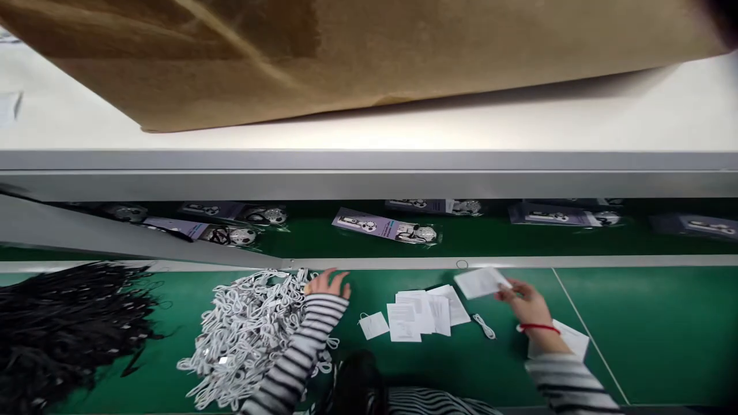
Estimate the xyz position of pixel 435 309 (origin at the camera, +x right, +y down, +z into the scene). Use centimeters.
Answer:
(16.4, 33.2, 44.3)

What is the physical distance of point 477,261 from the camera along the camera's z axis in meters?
0.54

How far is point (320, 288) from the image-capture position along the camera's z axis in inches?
15.48

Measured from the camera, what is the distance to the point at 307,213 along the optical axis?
0.62 meters

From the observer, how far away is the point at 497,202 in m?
0.59

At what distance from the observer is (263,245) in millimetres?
659

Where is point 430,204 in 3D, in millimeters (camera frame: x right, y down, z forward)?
(200, -15, 582)

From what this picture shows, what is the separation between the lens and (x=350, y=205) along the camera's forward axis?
0.59 meters

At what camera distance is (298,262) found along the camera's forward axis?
0.54 metres

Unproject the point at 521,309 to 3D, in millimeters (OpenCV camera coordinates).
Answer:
(284, 249, 335)

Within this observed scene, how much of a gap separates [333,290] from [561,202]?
79.5cm

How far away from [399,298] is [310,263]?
27.8cm

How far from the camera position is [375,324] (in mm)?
455

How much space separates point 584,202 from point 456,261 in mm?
518

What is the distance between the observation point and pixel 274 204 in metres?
0.63
